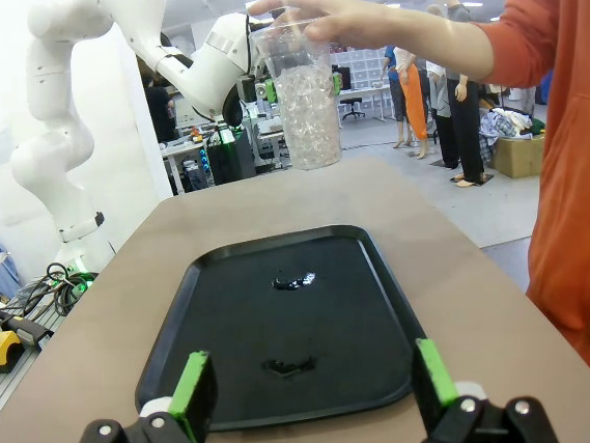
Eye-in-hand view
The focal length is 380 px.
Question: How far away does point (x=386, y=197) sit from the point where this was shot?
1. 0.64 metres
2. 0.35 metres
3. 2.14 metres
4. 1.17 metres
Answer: 1.

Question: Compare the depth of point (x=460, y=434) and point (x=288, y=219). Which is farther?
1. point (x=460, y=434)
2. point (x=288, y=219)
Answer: 2.

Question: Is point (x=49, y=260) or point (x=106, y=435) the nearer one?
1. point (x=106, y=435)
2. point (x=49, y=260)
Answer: 1.

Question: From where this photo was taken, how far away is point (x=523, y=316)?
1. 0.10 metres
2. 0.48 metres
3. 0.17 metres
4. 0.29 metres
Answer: 4.

